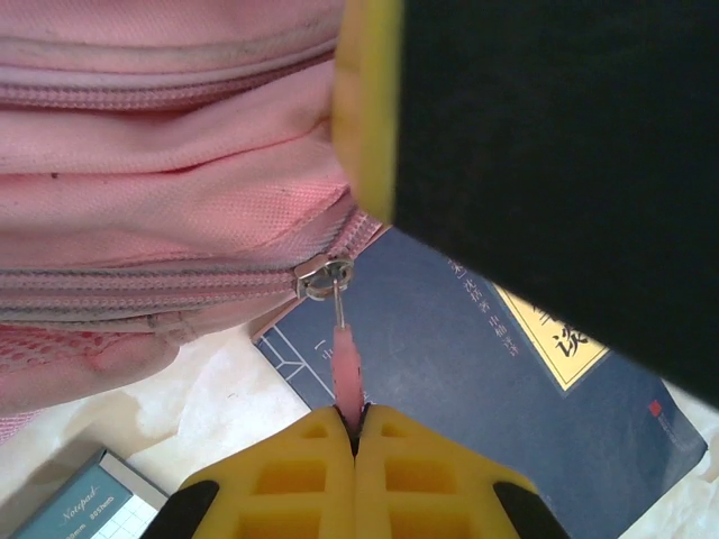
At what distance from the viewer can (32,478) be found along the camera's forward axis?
0.14 metres

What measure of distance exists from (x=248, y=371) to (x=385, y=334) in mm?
53

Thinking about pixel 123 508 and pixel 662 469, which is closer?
pixel 123 508

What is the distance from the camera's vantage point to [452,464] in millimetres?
69

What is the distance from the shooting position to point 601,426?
20.7 centimetres

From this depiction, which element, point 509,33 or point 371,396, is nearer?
point 509,33

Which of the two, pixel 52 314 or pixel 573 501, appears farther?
pixel 573 501

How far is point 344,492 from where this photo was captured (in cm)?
6.2

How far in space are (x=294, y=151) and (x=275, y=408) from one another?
9.8 centimetres

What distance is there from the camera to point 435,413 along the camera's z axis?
17.9 cm

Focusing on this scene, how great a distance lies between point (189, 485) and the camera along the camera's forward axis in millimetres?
63

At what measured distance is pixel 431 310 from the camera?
0.570 ft

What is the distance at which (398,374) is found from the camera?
0.566 feet

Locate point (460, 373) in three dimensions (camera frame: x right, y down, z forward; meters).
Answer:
(0.044, 0.041, 0.180)

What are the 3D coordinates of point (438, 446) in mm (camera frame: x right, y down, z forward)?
(15, 29, 74)

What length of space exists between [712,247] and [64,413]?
17.1cm

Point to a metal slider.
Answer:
(325, 274)

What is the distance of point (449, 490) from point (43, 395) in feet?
0.40
